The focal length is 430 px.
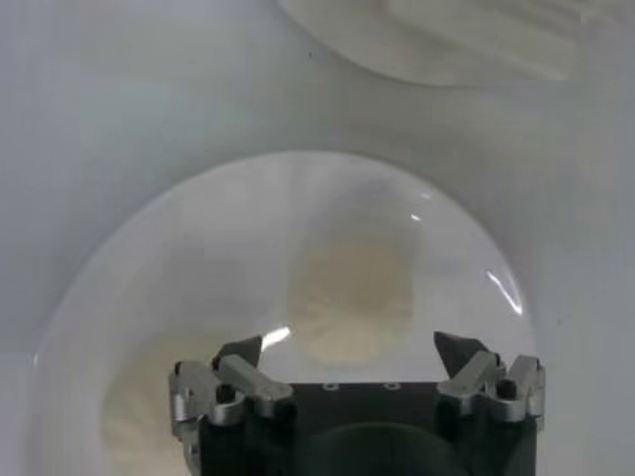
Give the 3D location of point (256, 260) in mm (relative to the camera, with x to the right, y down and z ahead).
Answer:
(-37, 14, 261)

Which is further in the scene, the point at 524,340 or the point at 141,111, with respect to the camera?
the point at 524,340

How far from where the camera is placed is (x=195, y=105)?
0.262 meters

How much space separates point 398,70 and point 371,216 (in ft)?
0.334

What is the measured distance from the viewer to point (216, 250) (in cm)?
25.2

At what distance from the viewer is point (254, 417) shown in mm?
147

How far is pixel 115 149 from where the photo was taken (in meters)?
0.251

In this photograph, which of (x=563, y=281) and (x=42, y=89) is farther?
(x=563, y=281)

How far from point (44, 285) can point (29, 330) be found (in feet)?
0.085

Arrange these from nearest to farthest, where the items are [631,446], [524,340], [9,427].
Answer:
[9,427]
[524,340]
[631,446]

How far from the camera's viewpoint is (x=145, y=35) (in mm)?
256

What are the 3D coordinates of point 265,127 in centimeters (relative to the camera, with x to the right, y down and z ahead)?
(-3.2, -6.9, 27.1)

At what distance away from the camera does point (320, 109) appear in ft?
0.917

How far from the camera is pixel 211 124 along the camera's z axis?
264 millimetres

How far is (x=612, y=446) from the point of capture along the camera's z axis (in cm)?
33.3

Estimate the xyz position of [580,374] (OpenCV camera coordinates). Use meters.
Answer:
(0.206, 0.107, 0.325)

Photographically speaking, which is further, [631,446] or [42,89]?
[631,446]

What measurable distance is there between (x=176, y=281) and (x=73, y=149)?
94 mm

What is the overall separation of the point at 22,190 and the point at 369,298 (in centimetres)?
21.1

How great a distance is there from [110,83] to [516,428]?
26.5 centimetres

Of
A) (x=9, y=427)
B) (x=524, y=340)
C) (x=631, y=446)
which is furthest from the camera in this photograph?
(x=631, y=446)

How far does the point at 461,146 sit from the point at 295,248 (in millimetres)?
141

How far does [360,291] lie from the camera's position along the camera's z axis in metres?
0.279
